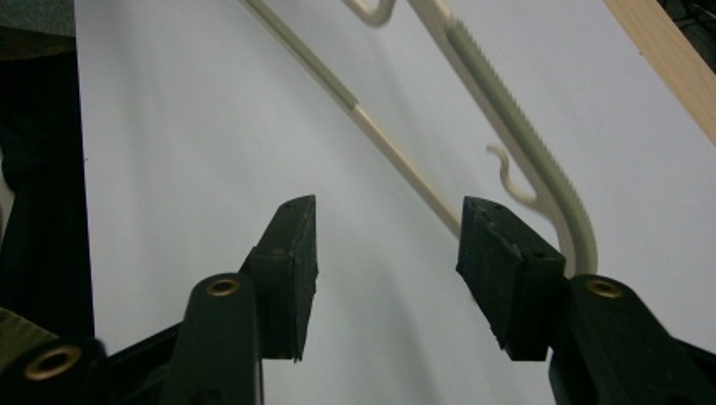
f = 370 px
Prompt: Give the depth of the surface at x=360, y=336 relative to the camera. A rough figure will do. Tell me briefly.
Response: 23 centimetres, roughly.

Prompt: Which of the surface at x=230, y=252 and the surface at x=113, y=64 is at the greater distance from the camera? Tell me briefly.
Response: The surface at x=113, y=64 is the farther one.

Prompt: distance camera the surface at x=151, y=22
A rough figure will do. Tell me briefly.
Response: 31 centimetres or so.

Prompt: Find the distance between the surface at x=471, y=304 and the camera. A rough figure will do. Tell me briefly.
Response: Maybe 24 centimetres.

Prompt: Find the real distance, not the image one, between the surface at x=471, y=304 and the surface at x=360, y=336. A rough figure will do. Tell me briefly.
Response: That's roughly 8 centimetres.

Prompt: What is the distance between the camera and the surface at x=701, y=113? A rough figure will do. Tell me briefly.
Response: I'd say 35 centimetres.

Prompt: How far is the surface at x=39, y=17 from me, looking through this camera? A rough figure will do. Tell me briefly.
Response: The camera is 36 centimetres from the surface at x=39, y=17.

